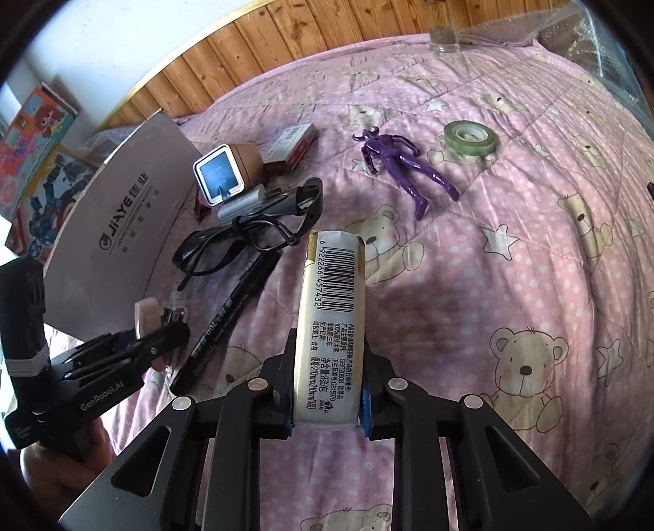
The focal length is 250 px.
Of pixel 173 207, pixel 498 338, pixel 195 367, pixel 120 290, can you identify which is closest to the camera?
pixel 498 338

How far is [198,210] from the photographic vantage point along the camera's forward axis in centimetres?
25.5

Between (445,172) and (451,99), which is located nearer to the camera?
(445,172)

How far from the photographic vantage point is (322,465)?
10.5 cm

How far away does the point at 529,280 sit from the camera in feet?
0.36

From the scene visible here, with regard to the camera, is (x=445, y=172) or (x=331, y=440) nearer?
(x=331, y=440)

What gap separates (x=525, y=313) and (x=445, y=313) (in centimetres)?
4.9

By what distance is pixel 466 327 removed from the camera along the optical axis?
115 mm

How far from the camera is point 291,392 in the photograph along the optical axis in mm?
79

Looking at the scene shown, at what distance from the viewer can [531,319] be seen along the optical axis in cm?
10.2

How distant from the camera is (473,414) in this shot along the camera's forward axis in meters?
0.06

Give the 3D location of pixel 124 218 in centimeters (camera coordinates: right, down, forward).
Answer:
(-22.2, -5.8, 21.0)

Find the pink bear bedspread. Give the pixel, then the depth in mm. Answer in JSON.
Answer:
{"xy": [531, 253], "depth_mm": 115}

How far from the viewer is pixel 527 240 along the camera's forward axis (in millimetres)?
120

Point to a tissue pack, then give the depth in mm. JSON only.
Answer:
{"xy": [329, 327], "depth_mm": 88}

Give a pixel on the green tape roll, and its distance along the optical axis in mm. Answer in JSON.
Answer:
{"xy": [470, 139], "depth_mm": 175}

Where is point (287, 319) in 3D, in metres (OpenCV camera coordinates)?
(-0.023, 0.031, 0.158)

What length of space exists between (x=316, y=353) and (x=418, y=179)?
0.506ft

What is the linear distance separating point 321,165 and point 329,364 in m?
0.19
